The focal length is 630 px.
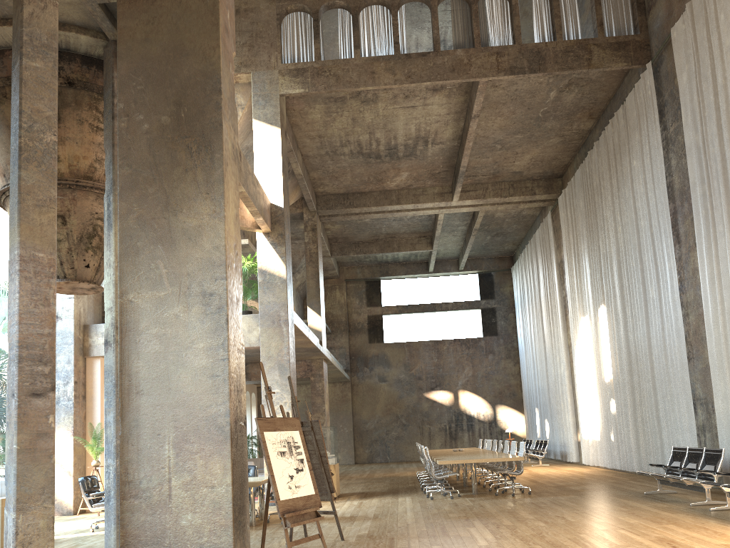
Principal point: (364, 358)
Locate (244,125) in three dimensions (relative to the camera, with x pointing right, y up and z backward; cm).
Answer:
(-287, 553, -1490)

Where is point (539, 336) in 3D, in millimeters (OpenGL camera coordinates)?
(6797, 871, -24432)

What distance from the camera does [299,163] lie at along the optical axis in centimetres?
1751

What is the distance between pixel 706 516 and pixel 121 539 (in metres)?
7.28

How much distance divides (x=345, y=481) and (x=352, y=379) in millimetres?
11526

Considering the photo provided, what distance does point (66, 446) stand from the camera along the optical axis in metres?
13.0

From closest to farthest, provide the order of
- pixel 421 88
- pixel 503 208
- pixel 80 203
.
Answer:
pixel 80 203 → pixel 421 88 → pixel 503 208

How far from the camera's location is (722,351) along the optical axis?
35.6ft

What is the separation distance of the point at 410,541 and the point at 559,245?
16.1 metres

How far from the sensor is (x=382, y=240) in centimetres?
2625

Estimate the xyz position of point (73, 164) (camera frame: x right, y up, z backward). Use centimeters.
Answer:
(-390, 260, -838)

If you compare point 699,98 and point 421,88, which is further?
point 421,88

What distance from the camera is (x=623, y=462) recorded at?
15.9 m

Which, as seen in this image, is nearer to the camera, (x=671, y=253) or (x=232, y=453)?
(x=232, y=453)

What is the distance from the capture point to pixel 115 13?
7464 mm

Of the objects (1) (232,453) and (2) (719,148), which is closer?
(1) (232,453)

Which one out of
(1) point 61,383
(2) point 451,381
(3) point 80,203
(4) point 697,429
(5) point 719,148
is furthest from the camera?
(2) point 451,381

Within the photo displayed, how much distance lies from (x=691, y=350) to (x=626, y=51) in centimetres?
651

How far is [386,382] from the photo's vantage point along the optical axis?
29.6 meters

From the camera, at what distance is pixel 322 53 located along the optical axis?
46.2 ft

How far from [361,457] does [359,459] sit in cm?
9

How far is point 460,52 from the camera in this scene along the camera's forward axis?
44.5 ft

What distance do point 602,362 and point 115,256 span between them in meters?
13.6
